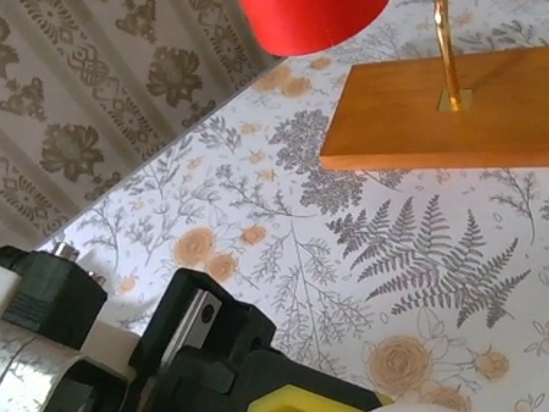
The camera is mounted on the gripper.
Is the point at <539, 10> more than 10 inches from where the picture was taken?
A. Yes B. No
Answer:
A
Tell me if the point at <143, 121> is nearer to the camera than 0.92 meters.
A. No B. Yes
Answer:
B
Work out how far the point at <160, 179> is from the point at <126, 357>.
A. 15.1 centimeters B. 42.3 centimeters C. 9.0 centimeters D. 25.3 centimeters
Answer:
B
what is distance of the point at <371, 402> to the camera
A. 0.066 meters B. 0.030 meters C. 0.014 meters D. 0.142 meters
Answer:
D
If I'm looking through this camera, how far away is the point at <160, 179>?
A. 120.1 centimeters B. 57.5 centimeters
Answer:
B
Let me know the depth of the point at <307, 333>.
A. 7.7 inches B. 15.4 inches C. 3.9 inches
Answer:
B
